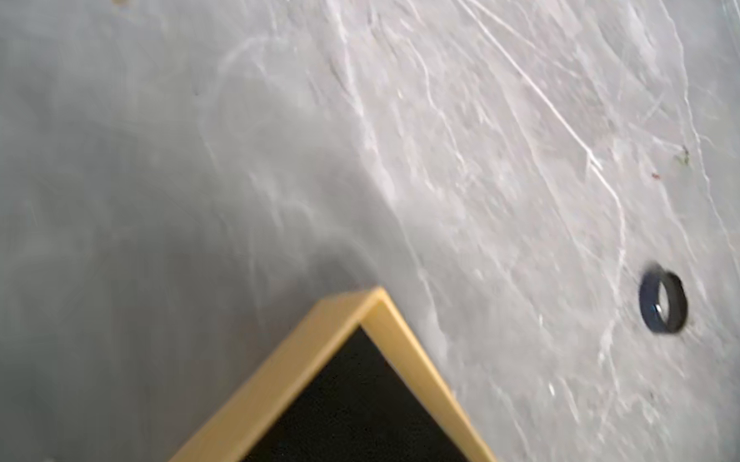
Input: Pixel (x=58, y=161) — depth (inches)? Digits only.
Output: 4.2
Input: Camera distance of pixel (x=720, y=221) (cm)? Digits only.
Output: 24.6
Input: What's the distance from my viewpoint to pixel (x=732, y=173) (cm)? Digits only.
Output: 26.0
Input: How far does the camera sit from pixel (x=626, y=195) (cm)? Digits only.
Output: 20.5
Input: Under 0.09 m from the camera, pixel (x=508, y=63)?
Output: No.
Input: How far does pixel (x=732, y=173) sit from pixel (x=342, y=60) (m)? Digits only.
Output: 0.221
